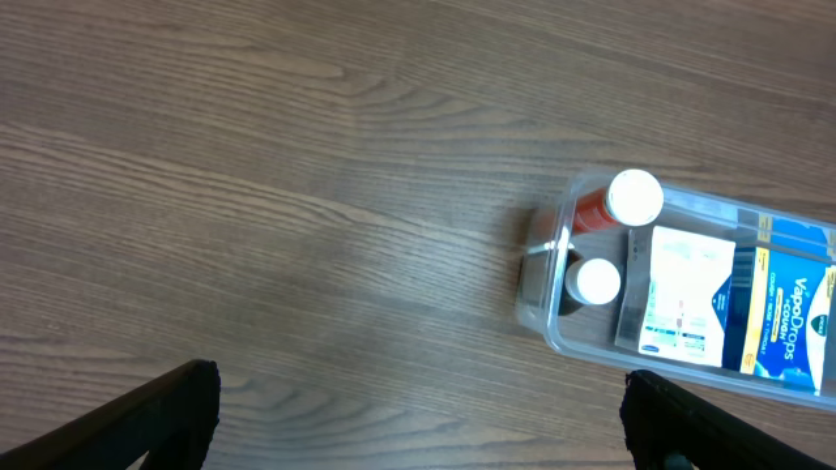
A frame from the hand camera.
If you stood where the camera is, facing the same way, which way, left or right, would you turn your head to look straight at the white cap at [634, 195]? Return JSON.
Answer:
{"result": "right"}
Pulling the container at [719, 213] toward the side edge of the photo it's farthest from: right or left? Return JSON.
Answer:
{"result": "left"}
